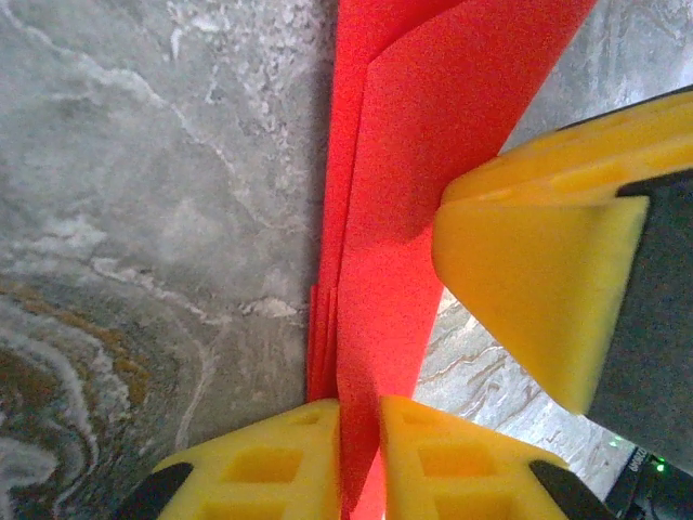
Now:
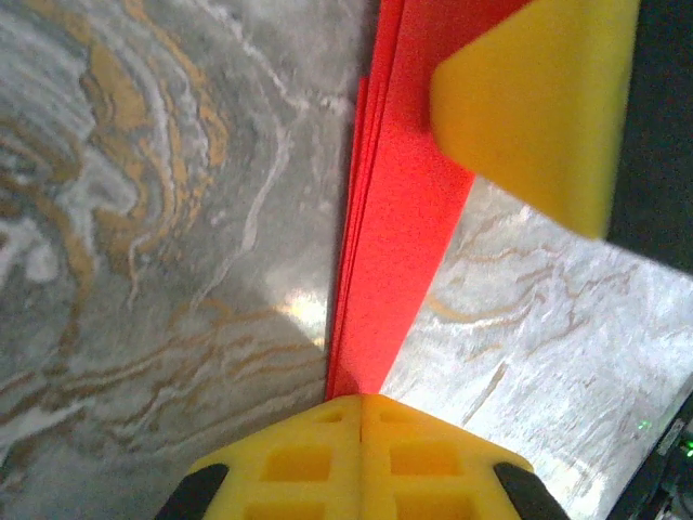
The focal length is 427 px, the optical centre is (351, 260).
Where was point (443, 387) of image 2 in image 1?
hidden
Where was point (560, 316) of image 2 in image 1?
[516, 395]
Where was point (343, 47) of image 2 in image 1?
[263, 254]
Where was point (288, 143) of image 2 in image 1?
[213, 357]
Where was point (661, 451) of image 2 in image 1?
[633, 467]
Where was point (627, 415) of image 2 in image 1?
[595, 449]
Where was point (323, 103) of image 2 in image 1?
[246, 310]
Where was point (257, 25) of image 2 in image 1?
[168, 270]
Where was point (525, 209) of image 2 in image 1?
[471, 319]
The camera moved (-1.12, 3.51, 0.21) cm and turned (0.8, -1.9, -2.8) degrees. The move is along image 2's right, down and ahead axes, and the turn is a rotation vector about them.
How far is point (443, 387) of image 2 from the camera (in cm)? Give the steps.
In image 1: hidden, so can't triangulate
Estimated depth ≈ 11.6 cm
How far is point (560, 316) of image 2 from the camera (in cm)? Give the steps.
In image 1: (516, 395)
Lens distortion: small
Corrected for the turn = (516, 395) rotated by (-0.8, 1.9, 2.8) degrees = (526, 412)
Disparity in y = 412 - 316 = 96 px
Pixels from centre = 412 - 260 = 152 px
Depth = (focal length × move down - pixels from centre × move ahead) / disparity = (427 × 3.51 - 152 × 0.21) / 96 = (1498.77 - 31.92) / 96 = 1466.85 / 96 = 15.3 cm
